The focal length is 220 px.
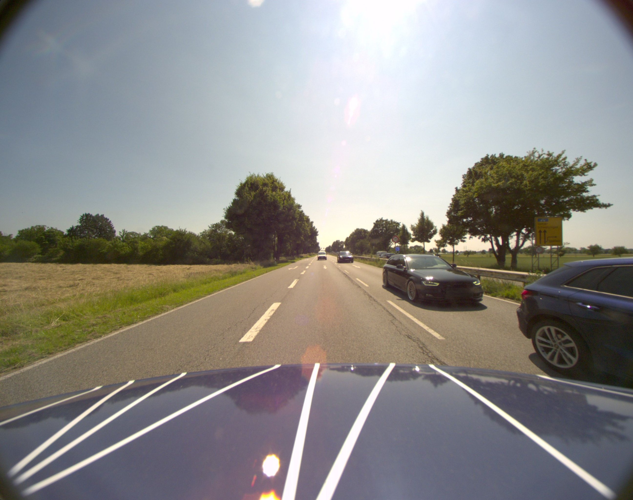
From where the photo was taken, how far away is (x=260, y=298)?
828 cm

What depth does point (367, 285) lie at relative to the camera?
416 inches

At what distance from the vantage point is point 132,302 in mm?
7670

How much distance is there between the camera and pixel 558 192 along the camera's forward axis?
60.9ft

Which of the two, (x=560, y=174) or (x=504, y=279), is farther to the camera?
(x=560, y=174)

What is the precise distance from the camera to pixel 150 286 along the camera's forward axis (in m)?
9.31

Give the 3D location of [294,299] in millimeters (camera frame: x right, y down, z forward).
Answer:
(-839, 1691, 7984)

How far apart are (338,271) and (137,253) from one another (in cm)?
5647

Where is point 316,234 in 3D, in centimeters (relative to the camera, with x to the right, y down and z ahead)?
(-25, -582, 6962)

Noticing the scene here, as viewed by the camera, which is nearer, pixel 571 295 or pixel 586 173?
pixel 571 295

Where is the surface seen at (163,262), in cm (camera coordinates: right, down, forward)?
(-3586, 230, 5151)

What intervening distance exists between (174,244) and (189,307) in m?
50.7

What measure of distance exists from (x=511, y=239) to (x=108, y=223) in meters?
96.8

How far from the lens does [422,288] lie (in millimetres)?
6221

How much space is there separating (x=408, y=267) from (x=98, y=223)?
9011cm

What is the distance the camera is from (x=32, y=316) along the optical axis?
540cm

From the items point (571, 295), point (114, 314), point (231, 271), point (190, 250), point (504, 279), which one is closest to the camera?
point (571, 295)

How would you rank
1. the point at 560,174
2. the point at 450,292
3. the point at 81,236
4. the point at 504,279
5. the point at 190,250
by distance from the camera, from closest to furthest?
the point at 450,292 < the point at 504,279 < the point at 560,174 < the point at 190,250 < the point at 81,236

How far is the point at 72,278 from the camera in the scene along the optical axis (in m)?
23.0

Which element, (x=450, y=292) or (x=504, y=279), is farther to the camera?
(x=504, y=279)

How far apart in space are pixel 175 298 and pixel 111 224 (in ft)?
281

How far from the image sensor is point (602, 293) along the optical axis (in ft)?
7.83

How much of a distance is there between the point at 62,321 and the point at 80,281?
23067 mm
